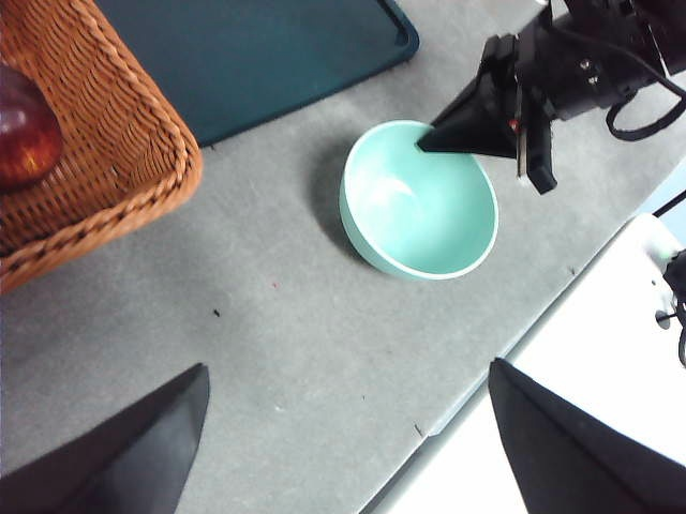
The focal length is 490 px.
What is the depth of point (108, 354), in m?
0.28
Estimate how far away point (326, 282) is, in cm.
35.0
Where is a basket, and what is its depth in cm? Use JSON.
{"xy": [130, 161], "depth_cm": 29.8}
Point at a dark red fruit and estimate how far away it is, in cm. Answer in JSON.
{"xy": [21, 133], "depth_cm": 24.3}
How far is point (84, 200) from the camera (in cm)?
29.7
